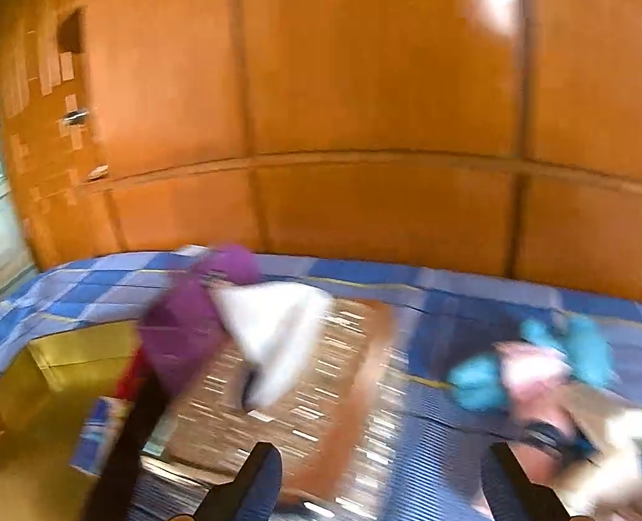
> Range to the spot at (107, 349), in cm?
roughly 43.3 cm
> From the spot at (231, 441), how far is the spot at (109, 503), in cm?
roughly 15.6 cm
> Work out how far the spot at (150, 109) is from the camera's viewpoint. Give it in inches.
roughly 24.2 in
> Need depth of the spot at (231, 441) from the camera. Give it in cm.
roughly 17.4 cm
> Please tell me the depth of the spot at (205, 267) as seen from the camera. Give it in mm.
roughly 284 mm
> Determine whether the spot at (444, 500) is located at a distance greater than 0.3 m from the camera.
no
